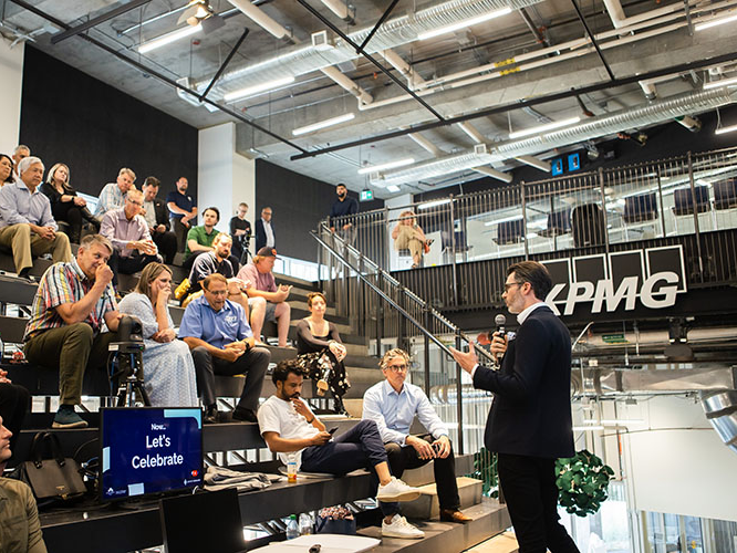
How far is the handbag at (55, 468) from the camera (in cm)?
295.5
